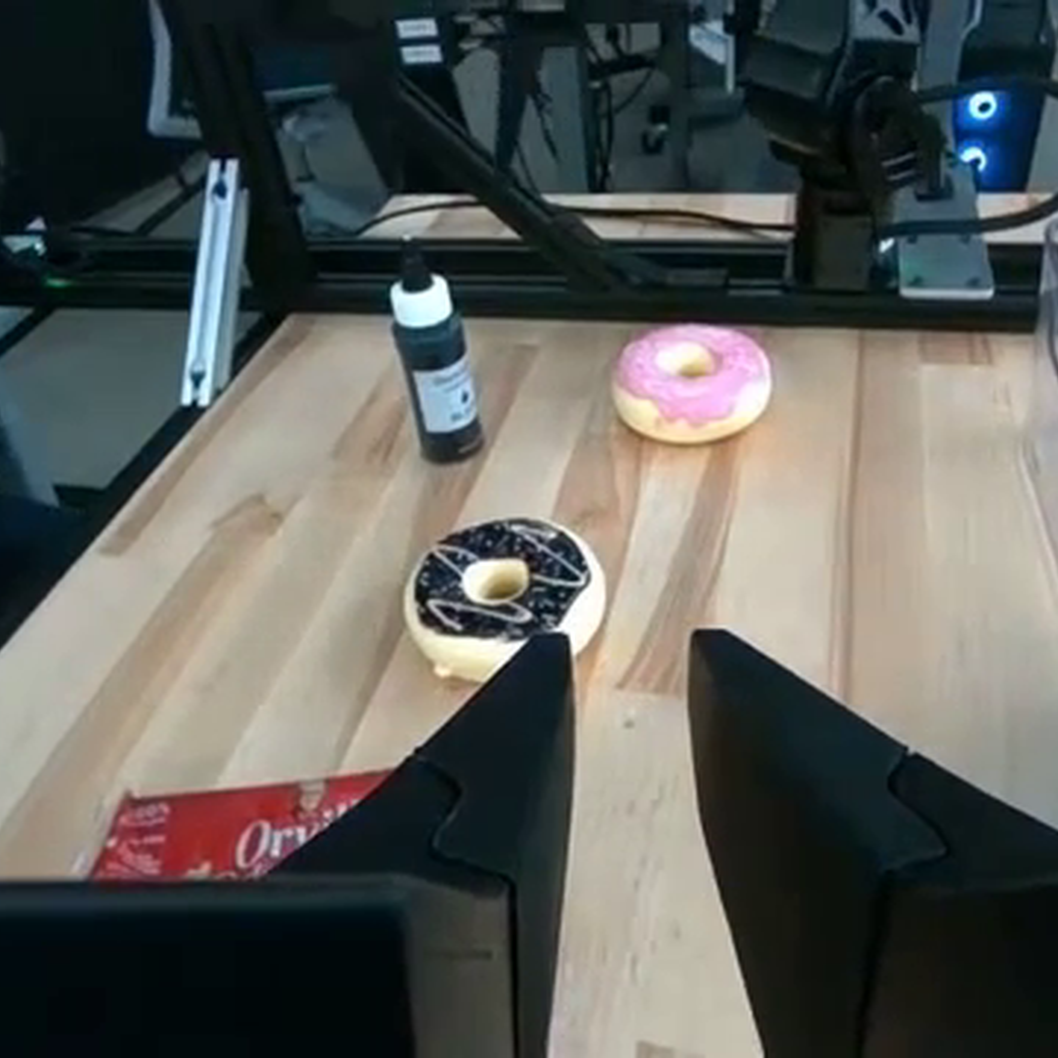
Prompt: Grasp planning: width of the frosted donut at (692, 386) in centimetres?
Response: 8.1 cm

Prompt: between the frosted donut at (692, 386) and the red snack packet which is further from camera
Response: The frosted donut

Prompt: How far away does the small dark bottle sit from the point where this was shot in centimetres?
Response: 45.3 cm

